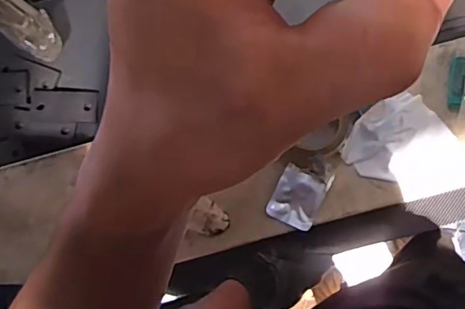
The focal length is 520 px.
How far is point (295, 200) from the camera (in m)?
0.747
